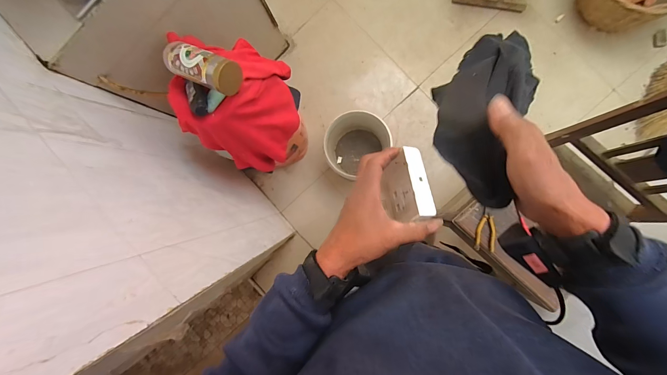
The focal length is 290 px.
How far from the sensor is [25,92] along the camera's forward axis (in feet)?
2.06

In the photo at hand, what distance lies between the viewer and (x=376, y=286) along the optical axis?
0.35 meters

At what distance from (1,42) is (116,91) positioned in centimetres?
25.6

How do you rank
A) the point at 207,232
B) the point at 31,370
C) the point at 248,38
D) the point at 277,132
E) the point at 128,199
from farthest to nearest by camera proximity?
the point at 248,38, the point at 277,132, the point at 207,232, the point at 128,199, the point at 31,370

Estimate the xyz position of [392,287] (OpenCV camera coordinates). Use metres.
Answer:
(0.068, 0.115, 0.335)

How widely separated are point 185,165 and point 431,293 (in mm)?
942

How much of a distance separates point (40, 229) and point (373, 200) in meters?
0.49

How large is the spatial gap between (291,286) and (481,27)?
150.6cm

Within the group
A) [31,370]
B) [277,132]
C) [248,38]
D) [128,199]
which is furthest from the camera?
[248,38]

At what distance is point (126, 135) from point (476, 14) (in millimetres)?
1526

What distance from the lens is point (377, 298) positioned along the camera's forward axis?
1.068 ft

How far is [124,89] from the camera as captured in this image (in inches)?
36.85

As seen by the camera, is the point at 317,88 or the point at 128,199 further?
the point at 317,88

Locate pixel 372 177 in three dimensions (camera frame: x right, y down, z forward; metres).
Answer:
(0.045, -0.011, 0.337)

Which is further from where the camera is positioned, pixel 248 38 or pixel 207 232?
pixel 248 38

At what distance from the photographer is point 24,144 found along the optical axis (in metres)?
0.53

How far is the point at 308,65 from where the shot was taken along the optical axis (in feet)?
4.80

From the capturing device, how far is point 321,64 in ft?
4.78

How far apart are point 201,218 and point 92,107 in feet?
1.36

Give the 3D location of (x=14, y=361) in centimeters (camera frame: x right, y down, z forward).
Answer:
(-33.0, 18.0, 29.9)

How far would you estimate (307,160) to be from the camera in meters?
1.45

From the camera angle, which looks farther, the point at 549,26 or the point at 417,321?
the point at 549,26

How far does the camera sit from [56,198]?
488 millimetres
